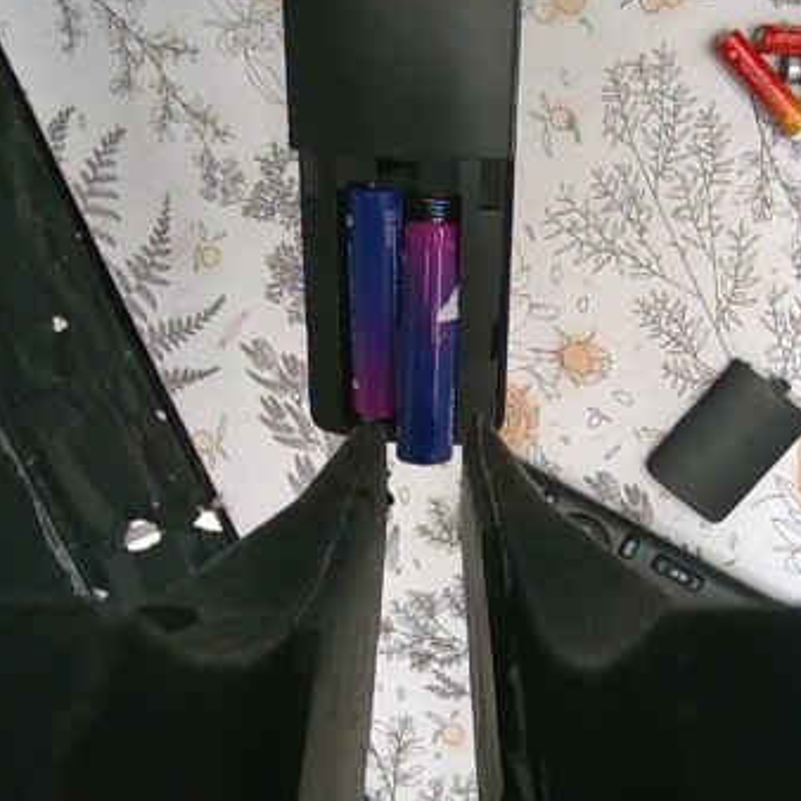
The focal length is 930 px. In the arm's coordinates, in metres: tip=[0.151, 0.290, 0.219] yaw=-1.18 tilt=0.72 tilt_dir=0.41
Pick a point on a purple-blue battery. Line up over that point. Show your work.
Purple-blue battery: at (427, 330)
Where the gripper would land: (426, 417)
Offset right in the image: about 0.000 m
Offset up in the image: about 0.016 m
Image right, in the arm's axes = (cos(yaw), sin(yaw)) = (cos(-1.18), sin(-1.18)) = (0.381, -0.925)
Image up, in the arm's axes = (-sin(yaw), cos(yaw)) = (0.925, 0.381)
Move = offset right * image right + offset up * image up = 0.000 * (0.381, -0.925) + 0.016 * (0.925, 0.381) = (0.015, 0.006) m
Target = tip + move = (0.151, 0.290) + (0.015, 0.006) = (0.166, 0.296) m
Distance to move = sqrt(0.015^2 + 0.006^2) = 0.016 m
Already lined up (within 0.02 m)? 0.016 < 0.02, so yes
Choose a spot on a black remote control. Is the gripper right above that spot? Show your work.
Black remote control: at (671, 567)
Where the gripper would land: (426, 417)
Offset right in the image: about 0.087 m
Offset up in the image: about -0.105 m
Image right, in the arm's axes = (cos(yaw), sin(yaw)) = (cos(-1.18), sin(-1.18)) = (0.381, -0.925)
Image up, in the arm's axes = (-sin(yaw), cos(yaw)) = (0.925, 0.381)
Move = offset right * image right + offset up * image up = 0.087 * (0.381, -0.925) + (-0.105) * (0.925, 0.381) = (-0.064, -0.120) m
Target = tip + move = (0.151, 0.290) + (-0.064, -0.120) = (0.087, 0.170) m
Distance to move = sqrt((-0.064)^2 + (-0.120)^2) = 0.136 m
Lined up (within 0.02 m)? 0.136 >= 0.02, so no
